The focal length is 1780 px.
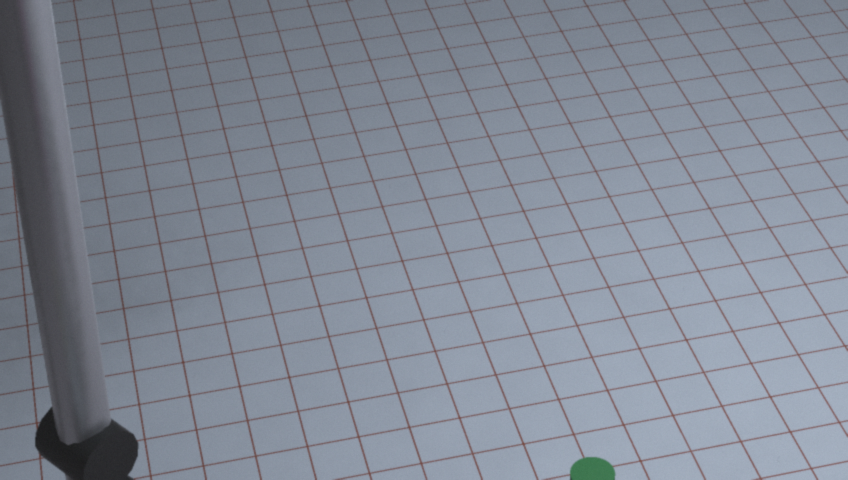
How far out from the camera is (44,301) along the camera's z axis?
1.233 m

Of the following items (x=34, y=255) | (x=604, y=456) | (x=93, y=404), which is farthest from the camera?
(x=604, y=456)

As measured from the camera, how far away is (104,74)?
75.39 inches

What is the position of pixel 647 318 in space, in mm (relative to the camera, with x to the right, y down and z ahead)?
(199, 70, 1578)

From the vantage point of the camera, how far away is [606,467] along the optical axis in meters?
1.181

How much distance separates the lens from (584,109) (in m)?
1.838

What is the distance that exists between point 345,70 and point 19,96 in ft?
2.629

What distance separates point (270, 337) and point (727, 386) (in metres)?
0.401

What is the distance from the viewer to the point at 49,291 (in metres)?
1.226

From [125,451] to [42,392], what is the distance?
22.1 centimetres

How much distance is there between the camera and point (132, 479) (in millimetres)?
1395

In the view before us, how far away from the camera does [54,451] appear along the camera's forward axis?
132.4 cm

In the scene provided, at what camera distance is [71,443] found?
1.313m

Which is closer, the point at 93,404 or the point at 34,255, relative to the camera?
the point at 34,255

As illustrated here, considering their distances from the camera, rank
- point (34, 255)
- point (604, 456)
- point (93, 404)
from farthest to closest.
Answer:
point (604, 456), point (93, 404), point (34, 255)

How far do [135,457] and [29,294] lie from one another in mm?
338

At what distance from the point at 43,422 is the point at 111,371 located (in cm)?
21.3

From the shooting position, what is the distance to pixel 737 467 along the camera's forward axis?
1.433 metres

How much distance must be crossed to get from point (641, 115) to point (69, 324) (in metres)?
0.772

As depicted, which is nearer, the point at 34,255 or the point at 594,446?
the point at 34,255

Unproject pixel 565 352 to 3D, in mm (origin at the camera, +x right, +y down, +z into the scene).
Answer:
(123, 98, 1546)

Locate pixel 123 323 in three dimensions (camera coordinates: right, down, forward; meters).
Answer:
(-0.269, 0.075, 1.592)
